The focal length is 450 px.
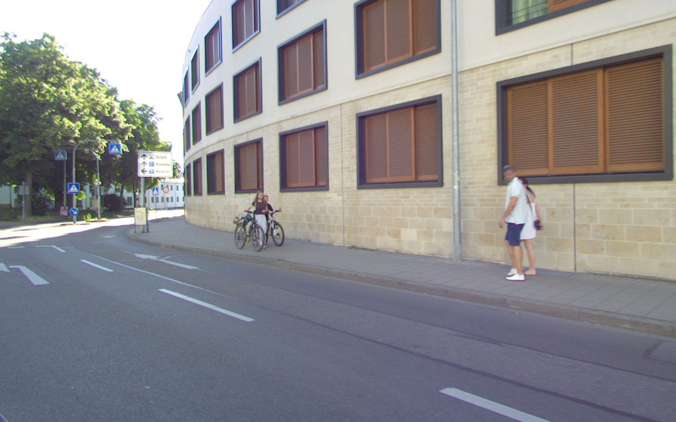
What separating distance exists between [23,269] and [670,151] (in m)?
13.9

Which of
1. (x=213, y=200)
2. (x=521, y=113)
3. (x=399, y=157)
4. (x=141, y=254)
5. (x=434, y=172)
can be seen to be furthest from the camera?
(x=213, y=200)

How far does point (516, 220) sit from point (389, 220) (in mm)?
4644

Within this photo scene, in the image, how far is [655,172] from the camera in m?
7.29

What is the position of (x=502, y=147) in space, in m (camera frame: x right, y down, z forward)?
(3.33, -1.26, 9.04)

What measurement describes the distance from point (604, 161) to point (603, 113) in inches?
32.4

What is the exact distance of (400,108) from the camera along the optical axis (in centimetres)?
1123

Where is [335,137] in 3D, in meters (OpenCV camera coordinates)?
(-0.06, -2.12, 13.33)

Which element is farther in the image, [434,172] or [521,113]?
[434,172]

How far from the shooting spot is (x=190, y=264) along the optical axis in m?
12.0

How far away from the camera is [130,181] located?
7696cm

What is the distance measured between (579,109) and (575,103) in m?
0.12

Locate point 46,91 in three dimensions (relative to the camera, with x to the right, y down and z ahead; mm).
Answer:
(-24783, -9865, 39019)

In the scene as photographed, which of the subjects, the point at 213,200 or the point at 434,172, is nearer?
the point at 434,172

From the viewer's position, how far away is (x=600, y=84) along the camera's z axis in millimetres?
7769

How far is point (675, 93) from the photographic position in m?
6.79

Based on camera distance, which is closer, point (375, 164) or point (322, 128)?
point (375, 164)

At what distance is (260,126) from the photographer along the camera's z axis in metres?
17.5

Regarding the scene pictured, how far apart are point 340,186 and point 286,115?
3945 mm

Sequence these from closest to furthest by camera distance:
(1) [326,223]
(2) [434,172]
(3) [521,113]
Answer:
1. (3) [521,113]
2. (2) [434,172]
3. (1) [326,223]

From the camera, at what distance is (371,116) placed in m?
12.2

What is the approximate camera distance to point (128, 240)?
71.5 feet

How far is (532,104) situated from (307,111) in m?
7.61
